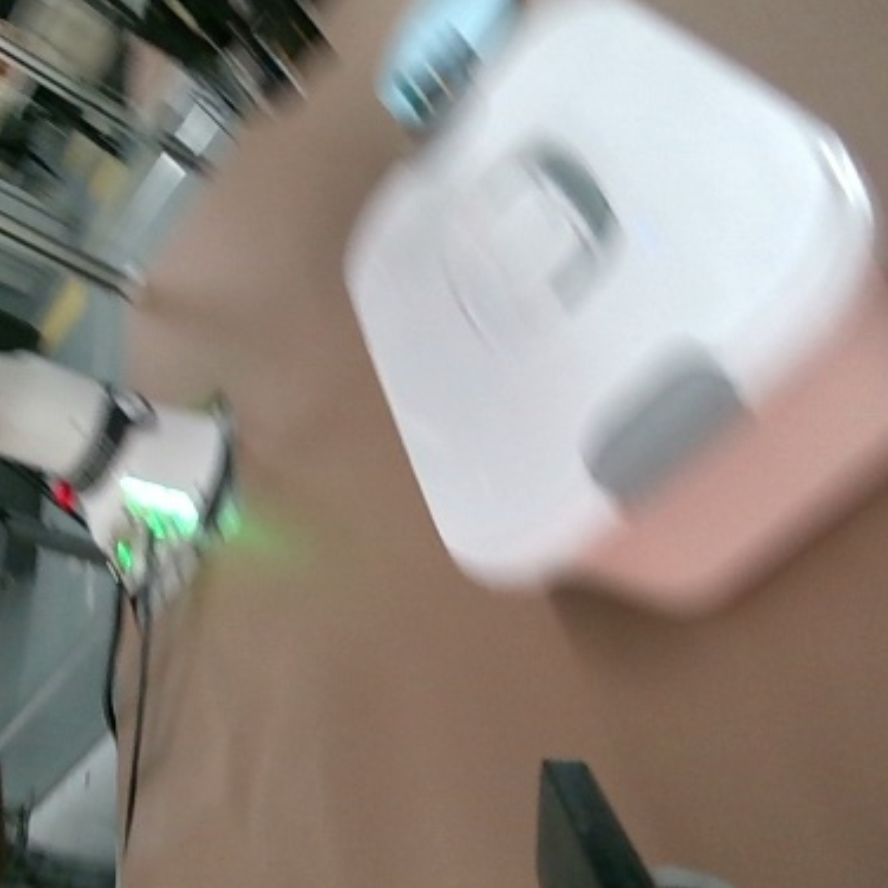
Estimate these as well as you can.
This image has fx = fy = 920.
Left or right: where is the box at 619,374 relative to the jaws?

right

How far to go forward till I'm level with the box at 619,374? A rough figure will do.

9 in

